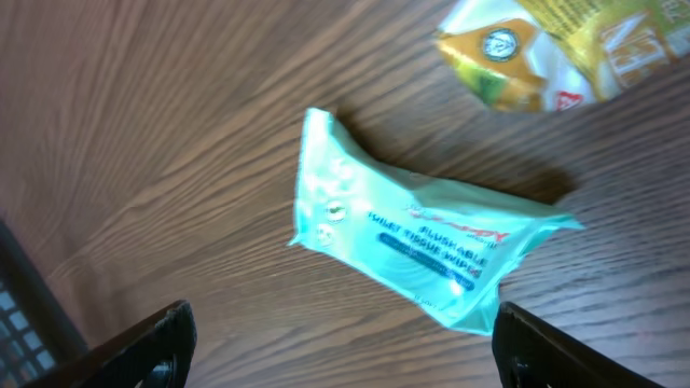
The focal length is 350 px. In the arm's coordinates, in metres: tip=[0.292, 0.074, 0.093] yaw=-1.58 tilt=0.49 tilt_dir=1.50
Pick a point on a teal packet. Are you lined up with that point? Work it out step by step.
Teal packet: at (437, 235)
Where the gripper would land: (425, 209)
Offset right in the picture ≈ 0.007 m
Offset up in the picture ≈ -0.013 m
Picture right, in the arm's axes = (cos(yaw), sin(yaw)) = (cos(-1.58), sin(-1.58)) = (-0.009, -1.000)
Picture up, in the arm's axes = (-sin(yaw), cos(yaw)) = (1.000, -0.009)
Move = offset right × picture right + offset up × picture up = 0.007 × (-0.009, -1.000) + (-0.013) × (1.000, -0.009) = (-0.013, -0.007) m
Goal = tip + move = (0.292, 0.074) + (-0.013, -0.007) = (0.279, 0.067) m
Distance to move = √((-0.013)² + (-0.007)²) = 0.015 m
Lined up (within 0.02 m)? 0.015 < 0.02, so yes
